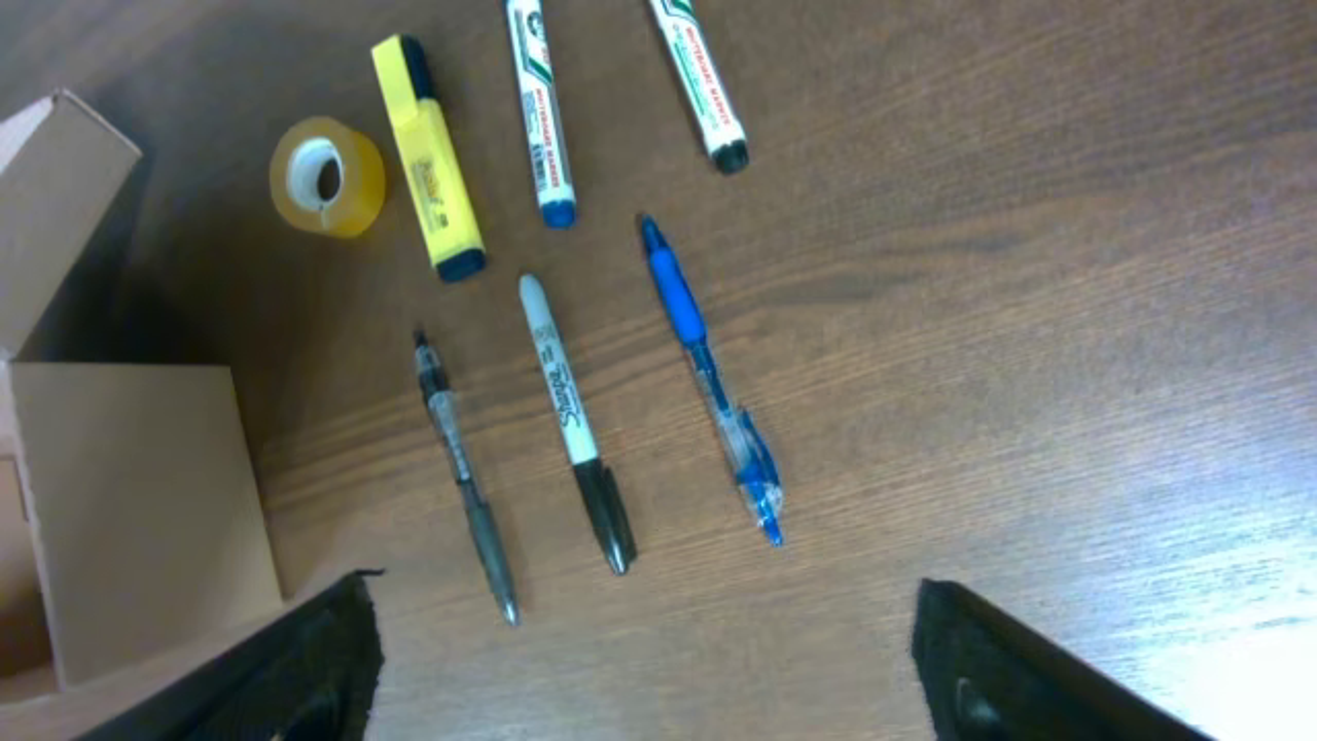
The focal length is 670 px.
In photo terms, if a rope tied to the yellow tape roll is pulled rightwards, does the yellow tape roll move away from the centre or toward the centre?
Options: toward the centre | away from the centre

toward the centre

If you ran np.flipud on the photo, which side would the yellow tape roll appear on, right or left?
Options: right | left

left

